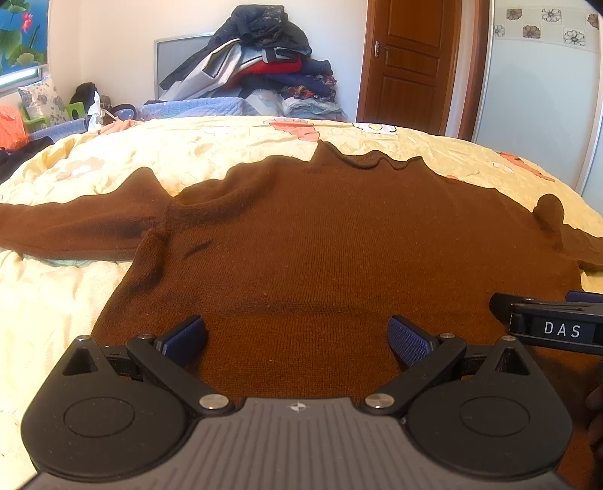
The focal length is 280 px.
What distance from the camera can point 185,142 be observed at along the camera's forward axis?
408 millimetres

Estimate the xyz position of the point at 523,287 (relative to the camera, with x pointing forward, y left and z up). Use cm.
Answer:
(17.7, -18.8, -3.1)

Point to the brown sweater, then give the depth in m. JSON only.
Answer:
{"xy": [320, 241], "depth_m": 0.211}

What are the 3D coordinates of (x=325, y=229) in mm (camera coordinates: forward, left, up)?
(225, -23, 17)

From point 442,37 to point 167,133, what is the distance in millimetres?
2612

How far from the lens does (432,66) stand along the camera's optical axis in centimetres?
191.6

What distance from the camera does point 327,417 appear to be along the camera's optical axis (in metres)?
0.054

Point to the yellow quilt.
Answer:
(56, 301)

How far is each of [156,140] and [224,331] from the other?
1.416 ft

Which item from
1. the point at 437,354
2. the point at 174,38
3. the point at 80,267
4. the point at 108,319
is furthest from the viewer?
the point at 174,38

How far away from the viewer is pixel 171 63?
1848 mm

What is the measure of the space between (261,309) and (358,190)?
0.615 feet

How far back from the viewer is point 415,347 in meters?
0.099

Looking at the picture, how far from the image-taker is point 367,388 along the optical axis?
11.9 centimetres

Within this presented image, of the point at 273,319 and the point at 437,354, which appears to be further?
the point at 273,319

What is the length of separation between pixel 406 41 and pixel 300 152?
235.9cm

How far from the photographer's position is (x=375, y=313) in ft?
0.517

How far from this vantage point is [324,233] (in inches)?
8.70

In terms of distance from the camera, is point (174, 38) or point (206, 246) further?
point (174, 38)
